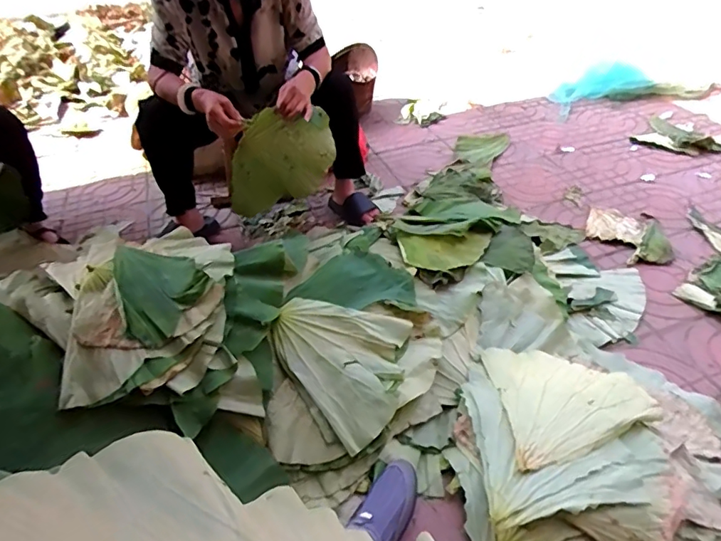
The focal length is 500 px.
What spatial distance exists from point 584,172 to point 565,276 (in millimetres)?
665

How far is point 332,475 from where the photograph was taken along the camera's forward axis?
0.980 metres

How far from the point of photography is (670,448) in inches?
36.32

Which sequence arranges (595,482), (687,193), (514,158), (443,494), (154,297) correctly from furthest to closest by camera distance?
(514,158)
(687,193)
(154,297)
(443,494)
(595,482)

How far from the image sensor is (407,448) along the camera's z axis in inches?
39.80

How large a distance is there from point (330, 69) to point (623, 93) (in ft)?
5.043

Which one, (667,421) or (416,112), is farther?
(416,112)

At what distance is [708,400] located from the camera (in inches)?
41.85

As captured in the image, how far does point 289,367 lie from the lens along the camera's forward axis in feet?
3.475

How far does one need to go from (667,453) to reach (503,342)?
1.266 ft

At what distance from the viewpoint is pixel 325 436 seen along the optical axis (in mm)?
1000

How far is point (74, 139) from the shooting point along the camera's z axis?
242.8cm

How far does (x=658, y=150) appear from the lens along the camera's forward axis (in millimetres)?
1960

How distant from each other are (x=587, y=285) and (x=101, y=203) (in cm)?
173.5

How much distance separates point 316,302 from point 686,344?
2.939 ft

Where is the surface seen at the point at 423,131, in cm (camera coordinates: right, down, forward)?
(27.6, -61.4, 221.1)

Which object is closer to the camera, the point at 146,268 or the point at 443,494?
the point at 443,494

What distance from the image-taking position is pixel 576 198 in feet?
5.637

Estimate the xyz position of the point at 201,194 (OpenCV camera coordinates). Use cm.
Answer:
(-61.0, -29.1, 192.6)

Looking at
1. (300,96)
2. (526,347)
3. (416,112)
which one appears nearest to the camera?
(526,347)

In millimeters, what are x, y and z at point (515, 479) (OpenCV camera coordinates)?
(274, 369, 886)

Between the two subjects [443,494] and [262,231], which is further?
[262,231]

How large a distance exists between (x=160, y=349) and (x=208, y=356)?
0.094 m
